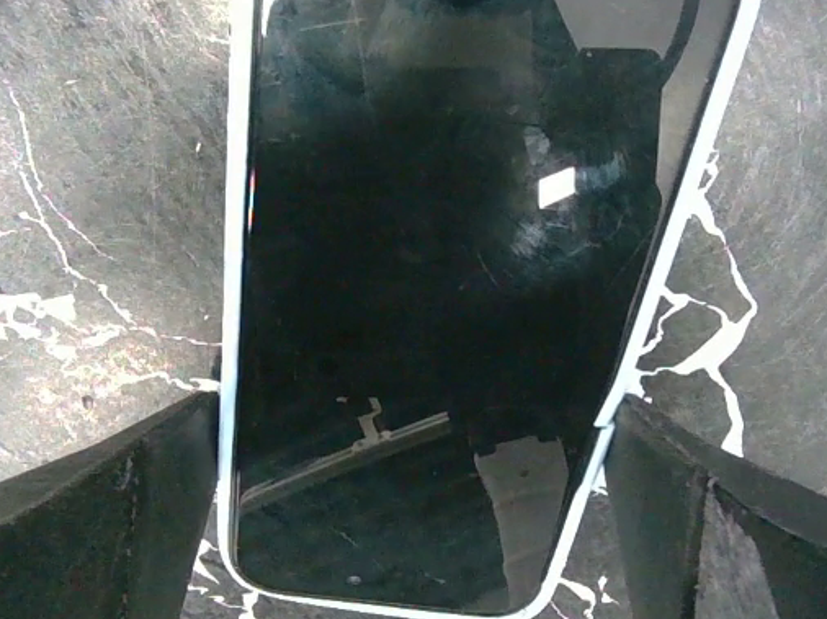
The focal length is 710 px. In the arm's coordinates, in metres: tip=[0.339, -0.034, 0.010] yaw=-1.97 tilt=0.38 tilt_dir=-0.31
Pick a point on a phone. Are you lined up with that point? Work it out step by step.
Phone: pixel (486, 67)
Going straight down, the gripper lands at: (408, 407)
Offset right in the picture: about 0.014 m
Offset up in the picture: about 0.069 m
Picture right, in the arm's axes = (cos(yaw), sin(yaw)) = (cos(-1.97), sin(-1.97)) = (-0.389, -0.921)
Picture up, in the arm's axes = (-sin(yaw), cos(yaw)) = (0.921, -0.389)
Move = offset right * picture right + offset up * picture up = 0.014 * (-0.389, -0.921) + 0.069 * (0.921, -0.389) = (0.058, -0.040) m
Target = tip + move = (0.339, -0.034) + (0.058, -0.040) = (0.397, -0.074) m
Distance to move = sqrt(0.058^2 + (-0.040)^2) = 0.070 m
Lined up (within 0.02 m)? 0.070 >= 0.02, so no
